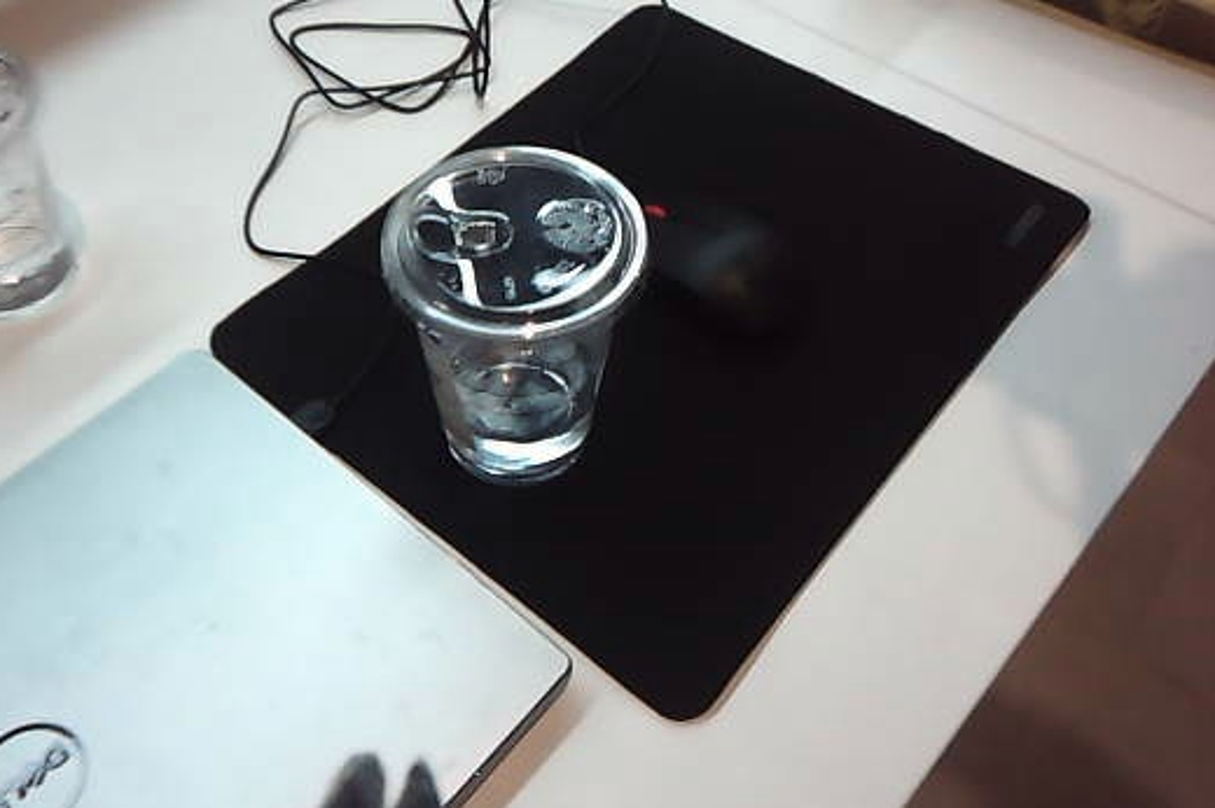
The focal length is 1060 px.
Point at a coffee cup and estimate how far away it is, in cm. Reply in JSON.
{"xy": [517, 314], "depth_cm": 35.9}
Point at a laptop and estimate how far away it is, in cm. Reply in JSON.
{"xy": [80, 680], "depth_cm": 39.2}
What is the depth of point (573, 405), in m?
0.420
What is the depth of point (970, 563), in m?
0.436
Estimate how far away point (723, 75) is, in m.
0.623
